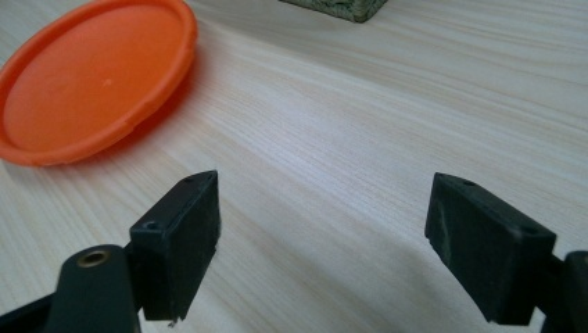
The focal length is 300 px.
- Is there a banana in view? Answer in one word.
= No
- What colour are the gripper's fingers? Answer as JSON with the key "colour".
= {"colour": "black"}
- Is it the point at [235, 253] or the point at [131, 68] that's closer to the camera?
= point at [235, 253]
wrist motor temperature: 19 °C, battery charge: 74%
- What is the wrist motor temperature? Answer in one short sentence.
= The wrist motor temperature is 19 °C.
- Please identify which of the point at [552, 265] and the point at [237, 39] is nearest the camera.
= point at [552, 265]
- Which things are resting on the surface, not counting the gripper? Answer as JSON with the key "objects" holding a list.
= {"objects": ["orange plate", "dark green object at the top edge"]}
